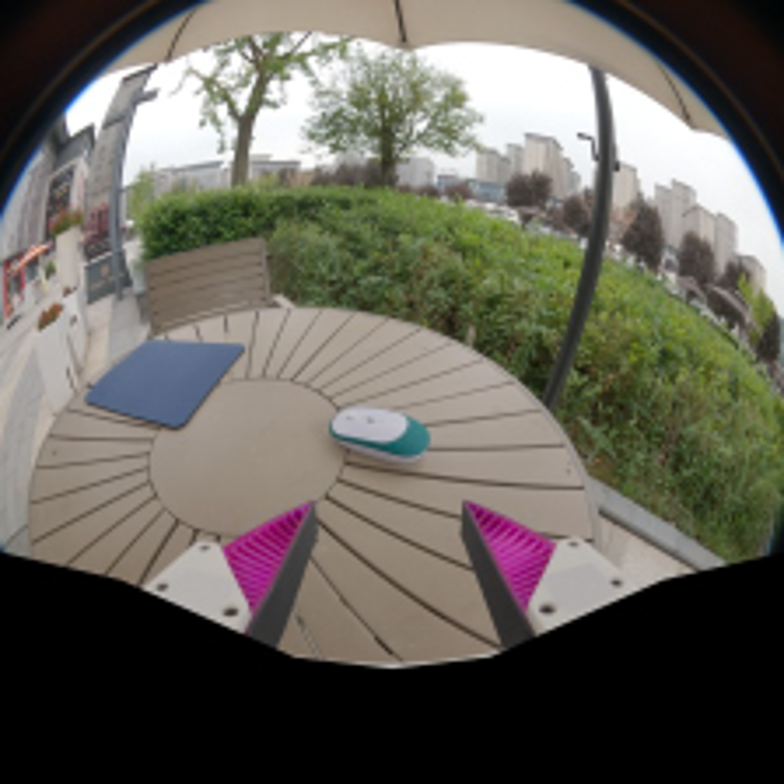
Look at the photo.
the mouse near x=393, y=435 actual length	0.101m
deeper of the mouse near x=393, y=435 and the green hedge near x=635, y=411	the green hedge
